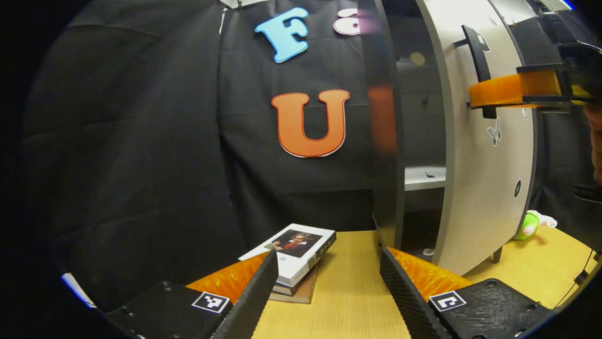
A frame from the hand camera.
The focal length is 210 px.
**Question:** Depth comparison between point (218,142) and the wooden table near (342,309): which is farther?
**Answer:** point (218,142)

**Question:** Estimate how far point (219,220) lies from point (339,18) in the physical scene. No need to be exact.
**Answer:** about 1129 mm

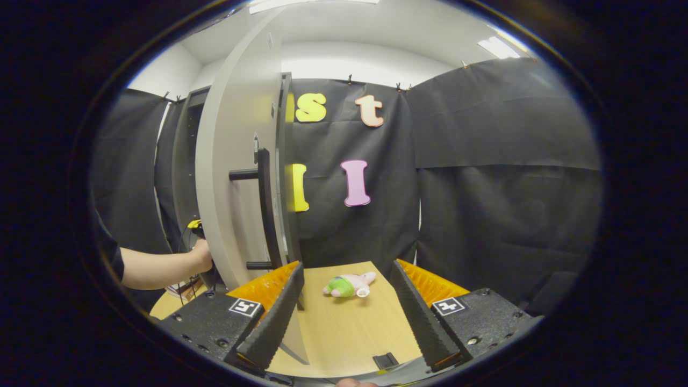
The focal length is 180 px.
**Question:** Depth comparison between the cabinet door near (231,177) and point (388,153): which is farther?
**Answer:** point (388,153)

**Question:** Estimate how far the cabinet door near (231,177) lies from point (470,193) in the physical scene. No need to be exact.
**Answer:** about 963 mm

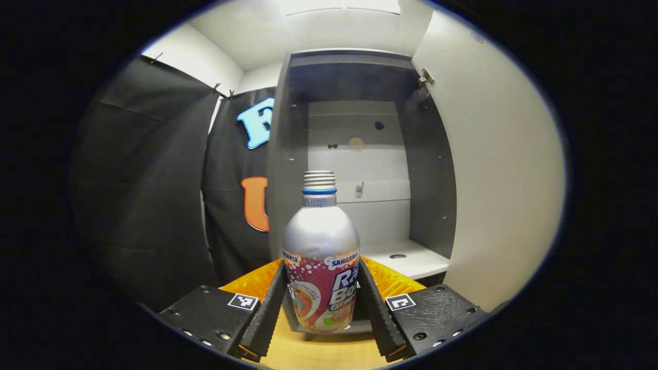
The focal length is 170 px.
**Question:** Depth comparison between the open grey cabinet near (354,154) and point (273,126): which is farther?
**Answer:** the open grey cabinet near (354,154)

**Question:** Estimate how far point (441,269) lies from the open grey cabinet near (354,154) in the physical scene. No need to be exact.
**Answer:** about 445 mm

